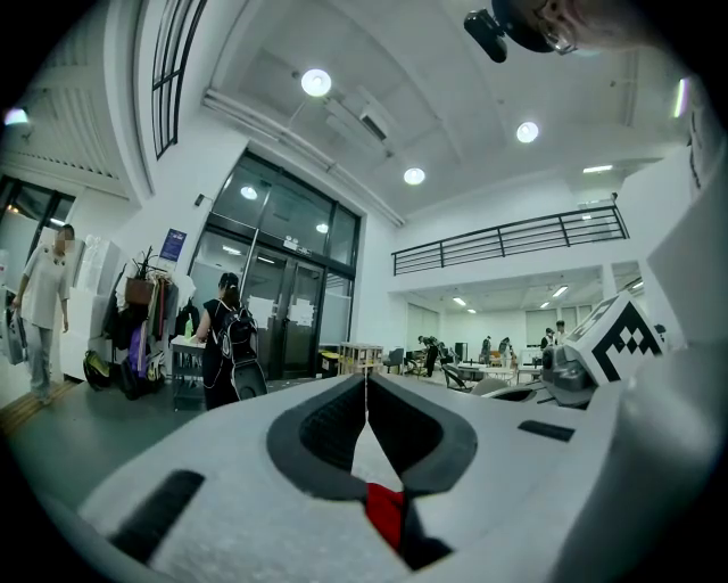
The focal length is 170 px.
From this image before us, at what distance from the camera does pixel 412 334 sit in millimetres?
5759

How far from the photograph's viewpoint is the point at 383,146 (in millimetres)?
3245

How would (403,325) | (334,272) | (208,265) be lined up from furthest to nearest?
(403,325) > (334,272) > (208,265)

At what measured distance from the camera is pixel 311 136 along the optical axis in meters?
3.019

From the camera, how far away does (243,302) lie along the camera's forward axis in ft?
8.640

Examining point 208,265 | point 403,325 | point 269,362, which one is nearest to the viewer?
point 208,265

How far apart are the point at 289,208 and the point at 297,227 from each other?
453mm

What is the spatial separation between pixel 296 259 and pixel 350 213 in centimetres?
231.7

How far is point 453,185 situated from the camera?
154.45 inches

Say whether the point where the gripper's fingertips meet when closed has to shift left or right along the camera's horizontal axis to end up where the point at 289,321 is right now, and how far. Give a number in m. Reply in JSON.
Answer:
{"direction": "left", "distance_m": 1.478}

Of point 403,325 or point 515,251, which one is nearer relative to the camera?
point 515,251

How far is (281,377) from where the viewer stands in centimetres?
293.5

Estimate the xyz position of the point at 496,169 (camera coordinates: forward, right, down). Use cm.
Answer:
(308.5, 327.1, -303.1)

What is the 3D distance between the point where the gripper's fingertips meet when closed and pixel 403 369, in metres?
5.422

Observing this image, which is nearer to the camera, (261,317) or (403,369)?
(261,317)

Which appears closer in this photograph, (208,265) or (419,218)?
(208,265)

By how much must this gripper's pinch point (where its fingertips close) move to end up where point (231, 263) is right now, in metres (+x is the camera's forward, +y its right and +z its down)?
(2.454, -2.328, -0.544)

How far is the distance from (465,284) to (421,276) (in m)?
1.186

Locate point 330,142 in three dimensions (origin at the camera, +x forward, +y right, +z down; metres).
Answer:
(3.220, -0.777, -3.447)

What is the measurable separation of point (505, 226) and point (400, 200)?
2991mm

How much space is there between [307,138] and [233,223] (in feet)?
8.456

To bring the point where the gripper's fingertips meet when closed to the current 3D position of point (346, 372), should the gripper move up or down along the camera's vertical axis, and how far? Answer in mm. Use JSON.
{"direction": "down", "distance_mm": 1289}

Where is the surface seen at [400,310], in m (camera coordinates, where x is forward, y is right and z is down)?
(5.405, 1.179, 0.600)

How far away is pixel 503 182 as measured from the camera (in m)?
3.324

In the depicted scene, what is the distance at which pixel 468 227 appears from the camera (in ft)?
12.769

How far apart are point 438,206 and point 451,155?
64.17 inches

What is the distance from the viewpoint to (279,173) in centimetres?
323.9
